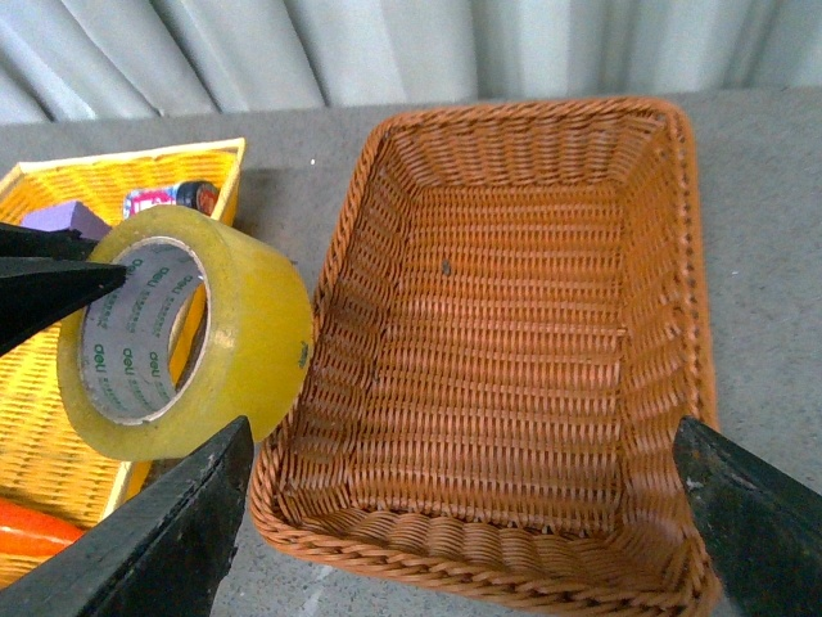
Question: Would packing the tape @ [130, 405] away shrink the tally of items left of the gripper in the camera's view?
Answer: Yes.

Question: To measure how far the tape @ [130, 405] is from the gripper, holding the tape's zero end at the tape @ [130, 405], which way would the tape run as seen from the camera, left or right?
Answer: Right.

